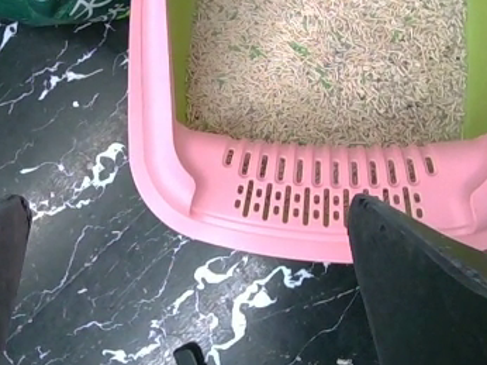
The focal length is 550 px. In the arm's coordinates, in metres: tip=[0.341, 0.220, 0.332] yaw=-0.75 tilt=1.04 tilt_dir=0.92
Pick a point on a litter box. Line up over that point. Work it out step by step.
Litter box: pixel (242, 195)
Going straight down, the gripper lands at: (247, 222)
Error right in the image ~ -0.002 m
Error up in the image ~ 0.018 m
Image right, in the arm's axes = (cos(yaw), sin(yaw)) = (cos(-0.75), sin(-0.75)) = (0.732, -0.682)
Image up, in the arm's axes = (-sin(yaw), cos(yaw)) = (0.682, 0.732)
Move = error right * image right + error up * image up = -0.002 * (0.732, -0.682) + 0.018 * (0.682, 0.732) = (0.011, 0.015) m
Target = tip + move = (0.341, 0.220) + (0.011, 0.015) = (0.352, 0.235) m
Length of the move = sqrt(0.011**2 + 0.015**2) = 0.019 m
Lined up before moving (within 0.02 m)? 0.019 < 0.02, so yes
